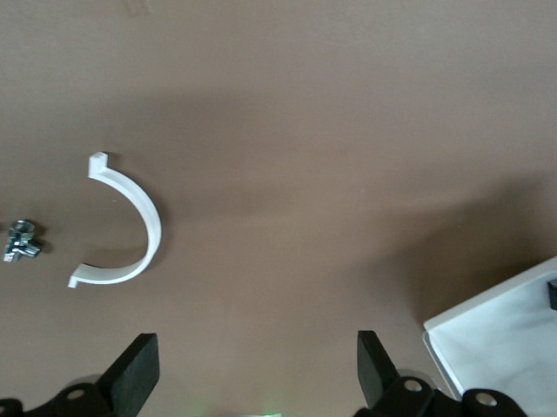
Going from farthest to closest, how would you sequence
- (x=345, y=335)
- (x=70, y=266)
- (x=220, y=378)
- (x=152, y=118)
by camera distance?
(x=220, y=378), (x=345, y=335), (x=70, y=266), (x=152, y=118)

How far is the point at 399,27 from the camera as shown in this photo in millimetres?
338

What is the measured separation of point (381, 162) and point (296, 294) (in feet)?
0.719

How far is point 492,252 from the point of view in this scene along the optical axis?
1.494 feet

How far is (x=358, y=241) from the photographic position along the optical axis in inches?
17.51

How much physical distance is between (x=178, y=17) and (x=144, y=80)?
0.073 metres

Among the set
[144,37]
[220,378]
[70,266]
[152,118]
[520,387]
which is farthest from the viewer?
[220,378]

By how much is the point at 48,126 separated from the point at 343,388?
575mm

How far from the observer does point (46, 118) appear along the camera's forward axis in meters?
0.372

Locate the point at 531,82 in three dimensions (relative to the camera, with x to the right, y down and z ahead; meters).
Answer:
(0.270, -0.141, 0.361)

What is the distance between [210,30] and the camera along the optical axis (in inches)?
13.27

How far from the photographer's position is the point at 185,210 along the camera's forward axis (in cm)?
42.3

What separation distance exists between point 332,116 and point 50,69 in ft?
0.991

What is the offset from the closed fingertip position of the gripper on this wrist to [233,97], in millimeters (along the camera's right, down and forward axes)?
(-41, -187, 201)

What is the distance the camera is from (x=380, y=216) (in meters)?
0.430

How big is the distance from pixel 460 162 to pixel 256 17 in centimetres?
28.1

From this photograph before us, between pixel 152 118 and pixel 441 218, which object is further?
pixel 441 218

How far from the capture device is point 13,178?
40.1cm

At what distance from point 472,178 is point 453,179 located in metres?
0.022

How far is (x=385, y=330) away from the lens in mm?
514

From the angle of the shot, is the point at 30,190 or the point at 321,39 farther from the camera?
the point at 30,190

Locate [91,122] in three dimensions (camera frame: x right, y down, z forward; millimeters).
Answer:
(-212, -101, 374)

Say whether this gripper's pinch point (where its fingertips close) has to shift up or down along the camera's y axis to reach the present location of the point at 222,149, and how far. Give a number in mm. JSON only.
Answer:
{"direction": "up", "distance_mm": 135}

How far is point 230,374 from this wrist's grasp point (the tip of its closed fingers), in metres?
0.444

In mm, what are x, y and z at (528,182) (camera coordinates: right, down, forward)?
(304, -37, 411)

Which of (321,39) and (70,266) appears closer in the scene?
(321,39)

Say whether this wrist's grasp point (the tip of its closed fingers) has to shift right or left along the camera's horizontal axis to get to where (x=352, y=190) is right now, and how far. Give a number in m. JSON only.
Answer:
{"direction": "right", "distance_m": 0.097}
